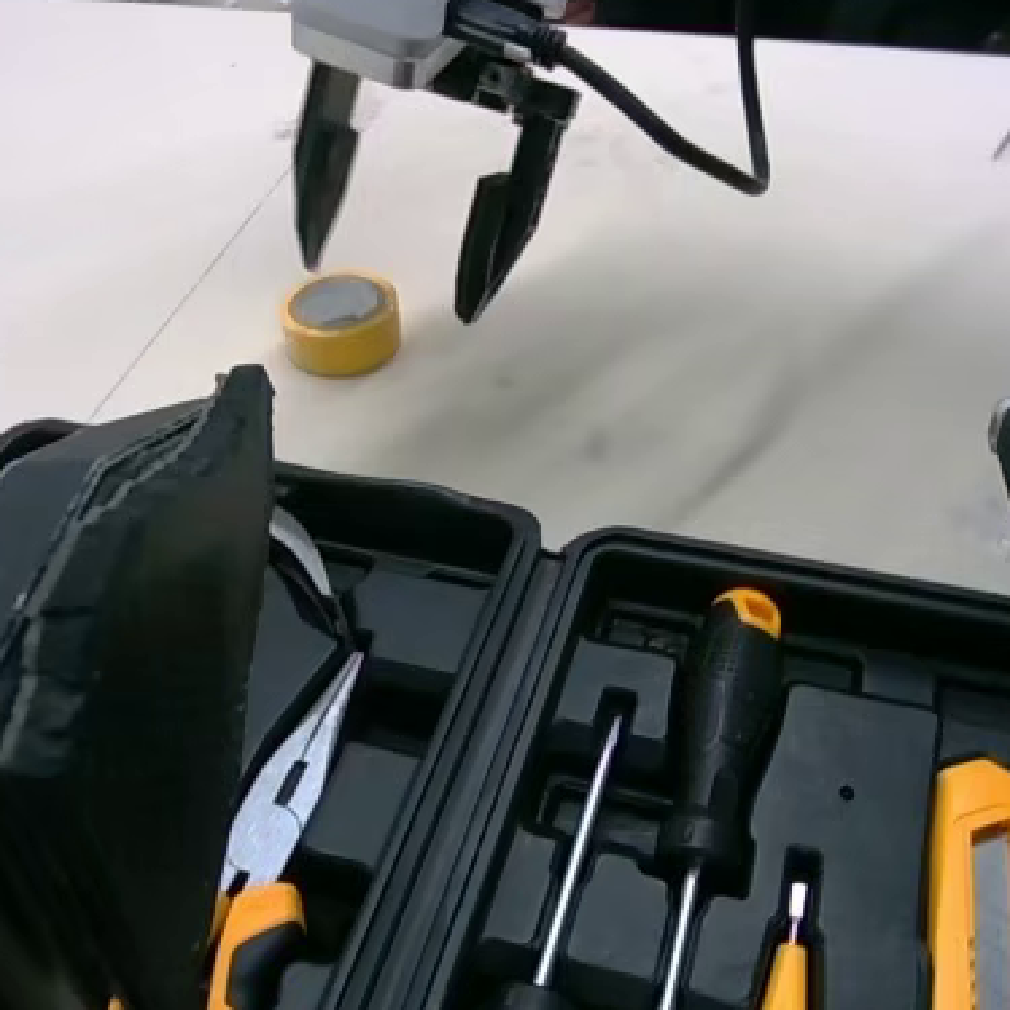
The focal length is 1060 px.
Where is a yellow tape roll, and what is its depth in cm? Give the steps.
Location: (343, 351)
Edges: (281, 325), (399, 325)
Apparent size = 399 - 281 = 118 px
Real size ≈ 4.4 cm
Distance = focal length · real size / apparent size = 1060 · 4.4 / 118 = 39.5 cm
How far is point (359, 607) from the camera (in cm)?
28.6
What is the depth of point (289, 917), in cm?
21.8
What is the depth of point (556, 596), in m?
0.28
